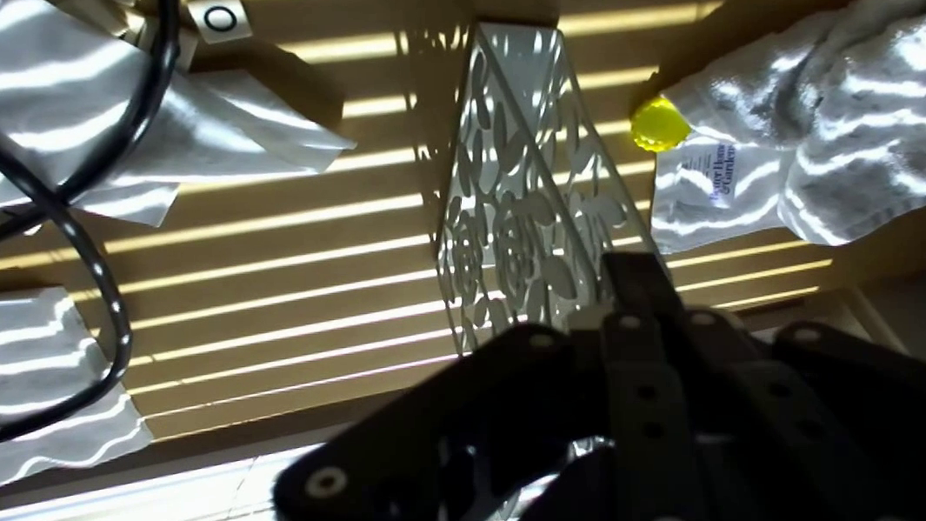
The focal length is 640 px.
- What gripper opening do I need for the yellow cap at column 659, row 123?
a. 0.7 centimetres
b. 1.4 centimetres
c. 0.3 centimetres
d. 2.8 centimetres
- d
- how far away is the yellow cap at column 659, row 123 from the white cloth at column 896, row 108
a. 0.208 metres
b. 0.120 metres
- b
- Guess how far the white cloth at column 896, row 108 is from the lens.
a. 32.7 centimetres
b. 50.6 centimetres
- a
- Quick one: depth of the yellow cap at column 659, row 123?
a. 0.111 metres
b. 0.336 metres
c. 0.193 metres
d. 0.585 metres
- b
